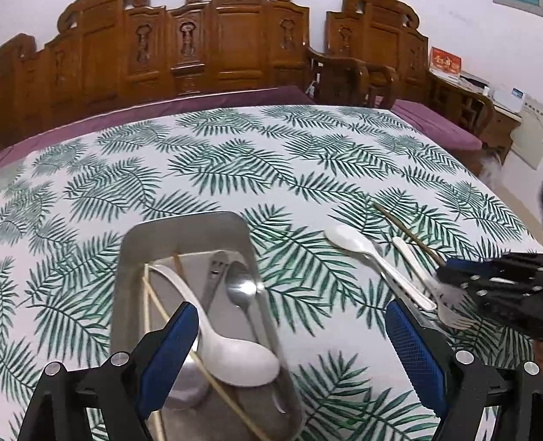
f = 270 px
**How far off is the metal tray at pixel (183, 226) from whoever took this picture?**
Roughly 253 mm.

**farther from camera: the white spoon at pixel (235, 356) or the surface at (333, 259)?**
The surface at (333, 259).

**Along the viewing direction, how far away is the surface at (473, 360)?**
Roughly 59 mm.

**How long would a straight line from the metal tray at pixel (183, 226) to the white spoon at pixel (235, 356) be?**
Roughly 135 mm.

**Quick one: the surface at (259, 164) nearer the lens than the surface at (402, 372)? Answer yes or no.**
No.

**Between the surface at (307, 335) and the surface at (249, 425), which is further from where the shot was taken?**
The surface at (307, 335).

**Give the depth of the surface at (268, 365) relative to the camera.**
Roughly 173 mm.

